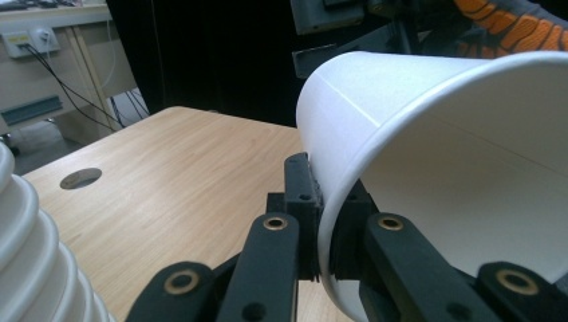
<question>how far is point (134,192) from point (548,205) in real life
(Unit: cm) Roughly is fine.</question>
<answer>38</answer>
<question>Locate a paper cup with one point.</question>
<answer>(434,141)</answer>
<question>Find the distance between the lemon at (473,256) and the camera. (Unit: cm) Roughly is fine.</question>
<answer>No lemon in view.</answer>
